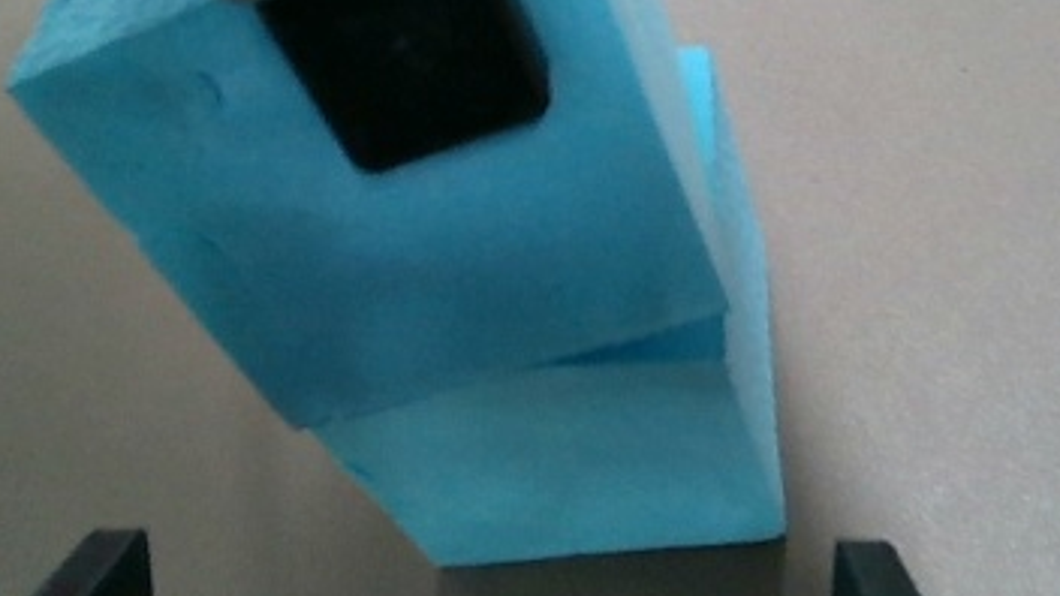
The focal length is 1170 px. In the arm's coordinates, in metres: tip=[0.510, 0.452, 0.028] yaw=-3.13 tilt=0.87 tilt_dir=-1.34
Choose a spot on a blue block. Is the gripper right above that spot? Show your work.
Blue block: at (642, 443)
Spot straight below the gripper: (503, 564)
Gap right in the image ≈ 0.021 m
Gap up in the image ≈ 0.014 m
Image right, in the arm's axes = (cos(yaw), sin(yaw)) = (cos(-3.13), sin(-3.13)) = (-1.000, -0.012)
Image up, in the arm's axes = (-sin(yaw), cos(yaw)) = (0.012, -1.000)
Move = gap right * image right + gap up * image up = 0.021 * (-1.000, -0.012) + 0.014 * (0.012, -1.000) = (-0.021, -0.014) m
Target = tip + move = (0.510, 0.452) + (-0.021, -0.014) = (0.489, 0.438) m
Length of the move = sqrt((-0.021)^2 + (-0.014)^2) = 0.025 m
Lined up (within 0.02 m)? 0.025 >= 0.02, so no
